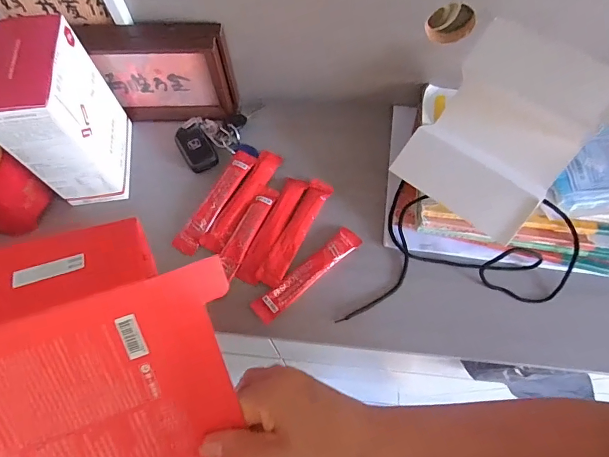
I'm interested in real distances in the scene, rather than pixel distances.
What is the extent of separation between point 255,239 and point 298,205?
0.224 ft

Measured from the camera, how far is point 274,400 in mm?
274

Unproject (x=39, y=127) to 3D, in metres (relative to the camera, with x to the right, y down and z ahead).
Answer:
(-0.248, -0.095, 0.371)

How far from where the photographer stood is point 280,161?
0.519m

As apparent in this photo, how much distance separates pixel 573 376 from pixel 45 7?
75.5 centimetres

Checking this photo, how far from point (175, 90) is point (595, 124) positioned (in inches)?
19.17

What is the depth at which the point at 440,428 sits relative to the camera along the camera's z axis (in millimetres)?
289

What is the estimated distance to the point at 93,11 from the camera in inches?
18.12

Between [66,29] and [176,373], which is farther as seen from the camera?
[66,29]

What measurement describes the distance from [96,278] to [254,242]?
0.728 ft

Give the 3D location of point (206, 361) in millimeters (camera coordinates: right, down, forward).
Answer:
(-68, 91, 272)

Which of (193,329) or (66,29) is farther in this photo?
(66,29)

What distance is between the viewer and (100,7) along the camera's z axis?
0.457 m

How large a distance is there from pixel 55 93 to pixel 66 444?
0.296m

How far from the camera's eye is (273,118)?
540mm

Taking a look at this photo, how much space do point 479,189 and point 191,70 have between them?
369 millimetres

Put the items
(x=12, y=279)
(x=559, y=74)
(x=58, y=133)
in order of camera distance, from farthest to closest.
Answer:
1. (x=559, y=74)
2. (x=58, y=133)
3. (x=12, y=279)

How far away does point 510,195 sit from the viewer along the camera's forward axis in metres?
0.415

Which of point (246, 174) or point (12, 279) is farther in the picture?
point (246, 174)

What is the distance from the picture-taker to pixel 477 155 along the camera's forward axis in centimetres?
49.2

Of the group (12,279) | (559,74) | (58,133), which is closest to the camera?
(12,279)

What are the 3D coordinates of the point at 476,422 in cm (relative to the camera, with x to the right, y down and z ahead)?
(12.5, 14.1, 28.9)

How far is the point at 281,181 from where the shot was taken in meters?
0.501
